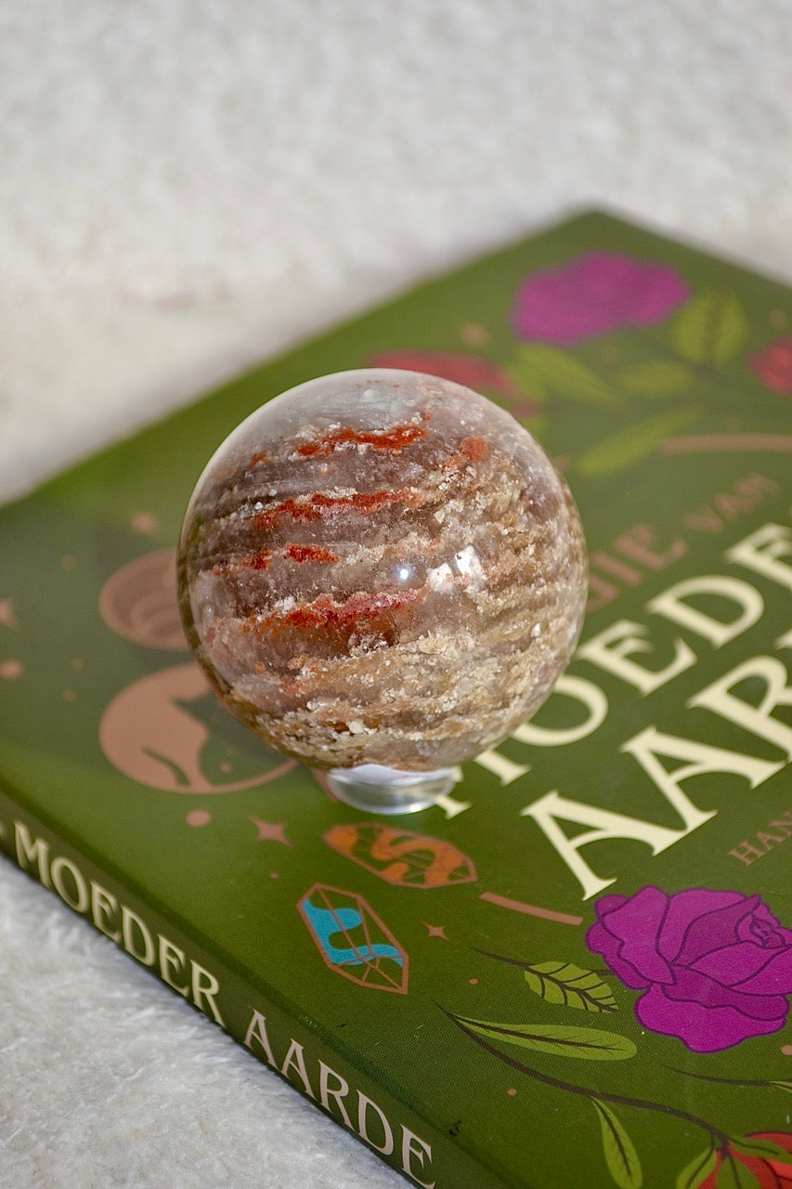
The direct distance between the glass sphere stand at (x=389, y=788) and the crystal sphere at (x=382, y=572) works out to 55 millimeters.
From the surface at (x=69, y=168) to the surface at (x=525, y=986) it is 257 millimeters.
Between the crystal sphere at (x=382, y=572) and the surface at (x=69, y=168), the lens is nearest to the crystal sphere at (x=382, y=572).
